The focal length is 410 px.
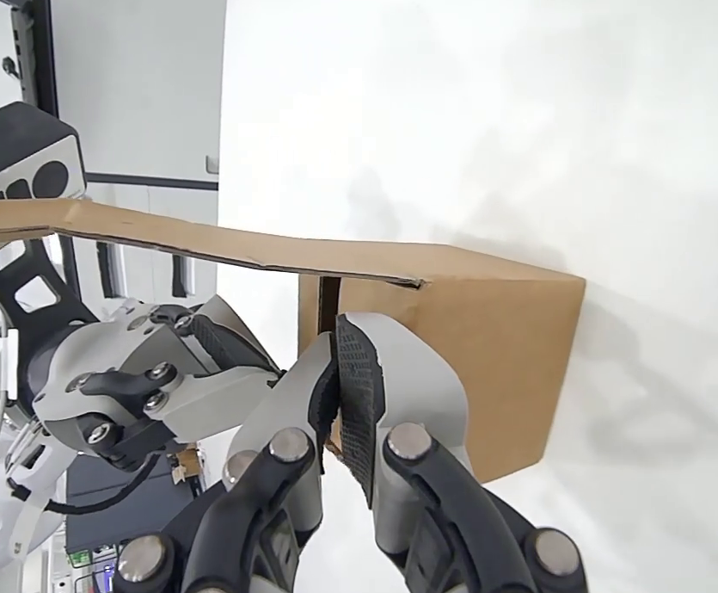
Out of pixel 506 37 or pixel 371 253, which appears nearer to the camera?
pixel 371 253

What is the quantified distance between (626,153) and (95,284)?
899 mm

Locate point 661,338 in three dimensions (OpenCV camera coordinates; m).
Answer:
(0.099, 0.014, 0.130)

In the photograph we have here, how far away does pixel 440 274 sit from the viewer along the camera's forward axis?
0.125 m

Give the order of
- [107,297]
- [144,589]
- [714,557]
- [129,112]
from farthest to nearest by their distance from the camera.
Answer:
[107,297], [129,112], [714,557], [144,589]

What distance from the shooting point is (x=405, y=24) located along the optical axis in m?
0.242

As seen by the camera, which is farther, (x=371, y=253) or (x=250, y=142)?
(x=250, y=142)

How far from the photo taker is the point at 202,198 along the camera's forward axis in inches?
33.32

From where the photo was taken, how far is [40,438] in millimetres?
210

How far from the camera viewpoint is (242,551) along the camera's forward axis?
60mm

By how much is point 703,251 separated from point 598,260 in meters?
0.034

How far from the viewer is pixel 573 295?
0.150 m

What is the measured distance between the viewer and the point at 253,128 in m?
0.460

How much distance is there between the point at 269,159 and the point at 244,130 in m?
0.083

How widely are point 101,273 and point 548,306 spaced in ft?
2.854

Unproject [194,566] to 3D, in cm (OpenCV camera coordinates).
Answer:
(-2.5, 4.0, 5.8)

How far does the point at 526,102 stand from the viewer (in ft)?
0.575

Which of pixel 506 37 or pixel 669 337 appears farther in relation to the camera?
pixel 506 37

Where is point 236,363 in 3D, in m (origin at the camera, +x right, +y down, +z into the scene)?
(-0.050, 0.027, 0.164)

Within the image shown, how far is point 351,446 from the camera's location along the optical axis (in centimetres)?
11.1

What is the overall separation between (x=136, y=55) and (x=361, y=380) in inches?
31.90

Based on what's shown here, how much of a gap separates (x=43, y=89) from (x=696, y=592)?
893 mm

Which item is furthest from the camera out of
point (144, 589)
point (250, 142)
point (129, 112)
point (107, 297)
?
point (107, 297)
